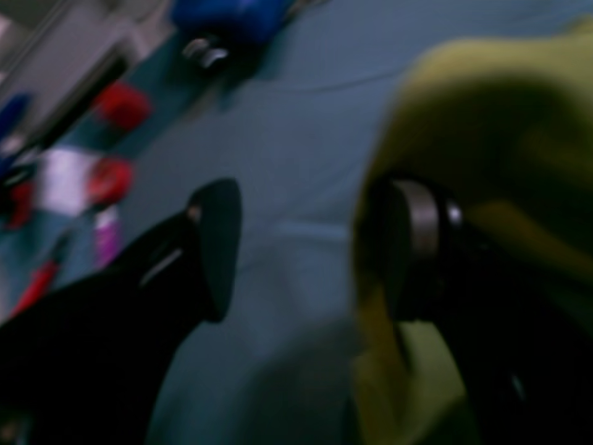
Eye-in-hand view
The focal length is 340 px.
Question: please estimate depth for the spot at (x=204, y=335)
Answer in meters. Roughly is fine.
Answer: 0.27 meters.

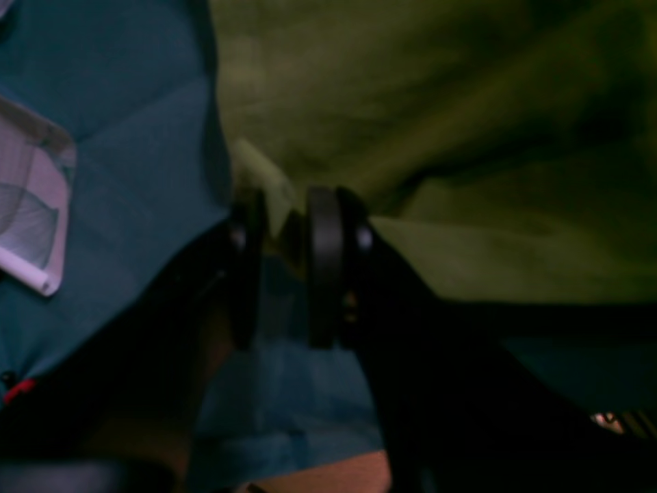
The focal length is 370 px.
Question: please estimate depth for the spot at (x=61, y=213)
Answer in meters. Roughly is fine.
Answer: 0.21 meters.

